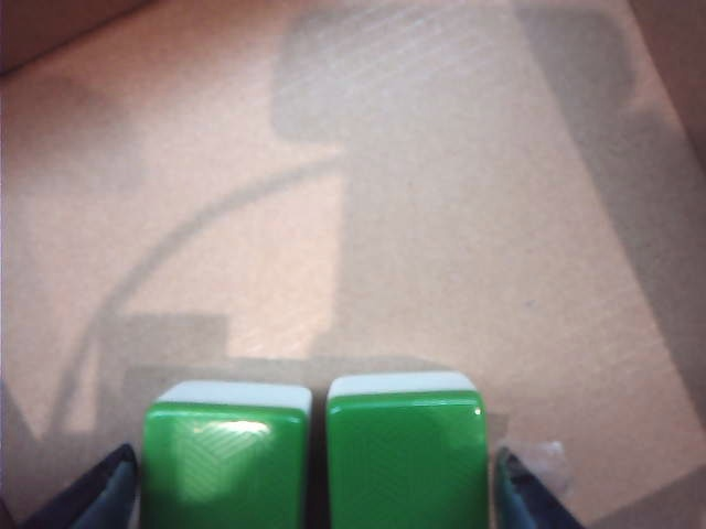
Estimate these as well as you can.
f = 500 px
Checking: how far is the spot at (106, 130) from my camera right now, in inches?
4.6 inches
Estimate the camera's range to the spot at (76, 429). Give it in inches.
4.8 inches
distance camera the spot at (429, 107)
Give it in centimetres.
11.8 centimetres
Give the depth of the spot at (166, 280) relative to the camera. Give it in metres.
0.120 metres
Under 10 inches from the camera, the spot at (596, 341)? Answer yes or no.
yes
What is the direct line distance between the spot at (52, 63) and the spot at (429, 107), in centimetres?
8.8 centimetres
